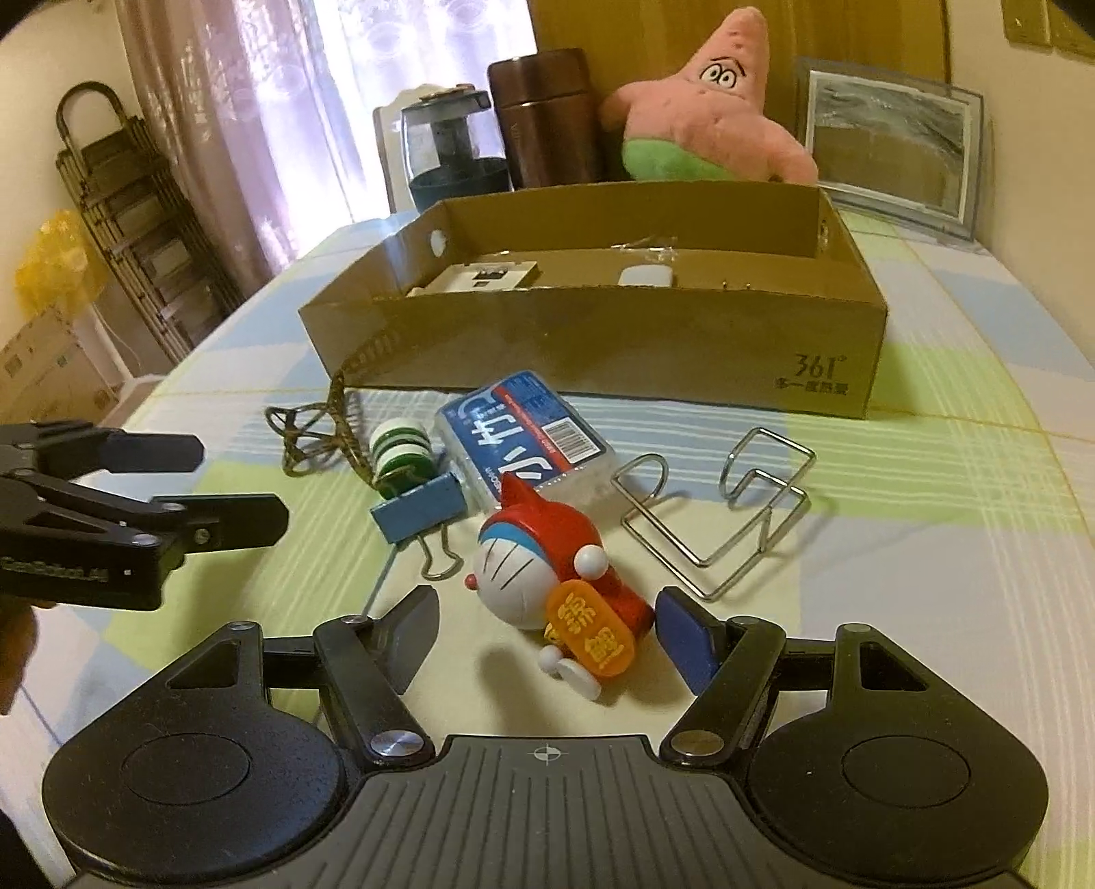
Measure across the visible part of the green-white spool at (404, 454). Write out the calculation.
Actual size ≈ 3.0 cm
Endpoints: (372, 466), (431, 446)
Size in pixels = √((431 - 372)² + (466 - 446)²) = 62 px
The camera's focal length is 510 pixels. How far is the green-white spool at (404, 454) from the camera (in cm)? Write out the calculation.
Depth = focal length × actual size / size in pixels = 510 × 3.0 / 62 = 24.7 cm
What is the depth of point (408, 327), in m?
0.277
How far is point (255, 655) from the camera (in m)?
0.072
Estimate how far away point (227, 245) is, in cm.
167.0
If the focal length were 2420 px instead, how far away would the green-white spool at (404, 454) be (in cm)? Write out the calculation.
Depth = focal length × actual size / size in pixels = 2420 × 3.0 / 62 = 117.1 cm
